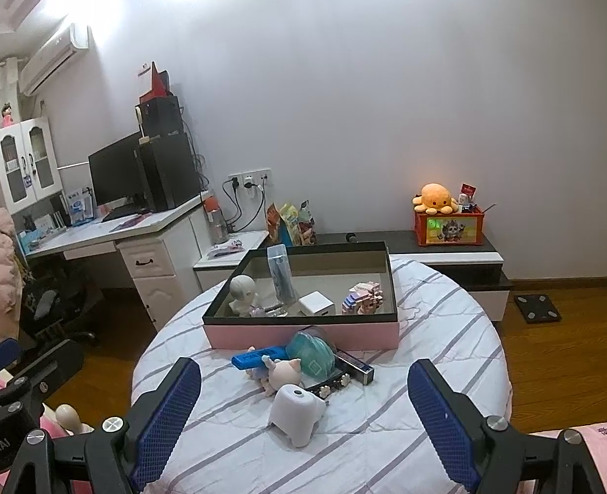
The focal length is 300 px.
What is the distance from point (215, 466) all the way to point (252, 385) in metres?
0.122

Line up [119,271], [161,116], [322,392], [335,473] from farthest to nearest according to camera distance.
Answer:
[119,271]
[161,116]
[322,392]
[335,473]

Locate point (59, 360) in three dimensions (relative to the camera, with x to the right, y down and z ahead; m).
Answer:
(-0.122, 0.051, 0.105)

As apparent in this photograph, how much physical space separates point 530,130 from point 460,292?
1.347 m

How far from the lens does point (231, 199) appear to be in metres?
1.658

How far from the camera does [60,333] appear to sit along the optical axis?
58.97 inches

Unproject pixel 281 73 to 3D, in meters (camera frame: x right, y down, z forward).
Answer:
(-0.108, -0.877, 1.339)

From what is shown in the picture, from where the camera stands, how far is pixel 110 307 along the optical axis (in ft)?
6.864

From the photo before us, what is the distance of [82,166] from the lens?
1.791m

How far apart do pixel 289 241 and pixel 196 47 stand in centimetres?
121.9

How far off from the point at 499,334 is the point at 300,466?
139.0cm

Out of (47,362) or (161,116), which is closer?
(47,362)

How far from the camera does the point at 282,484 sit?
22.0 centimetres

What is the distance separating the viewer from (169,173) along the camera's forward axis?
136.5cm

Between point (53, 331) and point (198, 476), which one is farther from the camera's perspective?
point (53, 331)

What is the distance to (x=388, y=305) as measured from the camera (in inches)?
18.02

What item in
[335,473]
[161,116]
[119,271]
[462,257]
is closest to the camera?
[335,473]

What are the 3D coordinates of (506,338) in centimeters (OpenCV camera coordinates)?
(99.2, 41.2, 118.0)

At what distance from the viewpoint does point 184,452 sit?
0.260 metres

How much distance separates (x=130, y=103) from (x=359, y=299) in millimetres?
1903

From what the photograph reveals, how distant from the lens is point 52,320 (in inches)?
54.81

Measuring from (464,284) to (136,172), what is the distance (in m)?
1.792

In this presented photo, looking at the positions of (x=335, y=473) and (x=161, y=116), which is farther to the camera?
(x=161, y=116)
